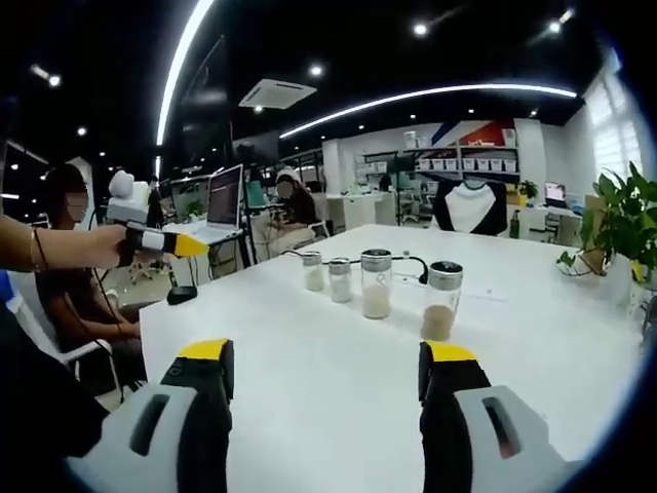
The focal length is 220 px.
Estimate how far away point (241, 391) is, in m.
0.234
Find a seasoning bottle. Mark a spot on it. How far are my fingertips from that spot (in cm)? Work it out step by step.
Where the fingertips would meet: at (342, 334), depth ≈ 12.8 cm
Seasoning bottle: at (375, 261), depth ≈ 35.8 cm
Ahead = object depth - fingertip depth = 35.8 - 12.8 = 23.0 cm
Right of the fingertips ≈ 7.4 cm
Down from the fingertips ≈ -3.0 cm
Straight-line distance = sqrt(ahead^2 + right^2 + down^2) = sqrt(23.0^2 + 7.4^2 + (-3.0)^2) = 24.3 cm
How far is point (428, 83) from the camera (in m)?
2.607
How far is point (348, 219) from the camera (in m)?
3.741
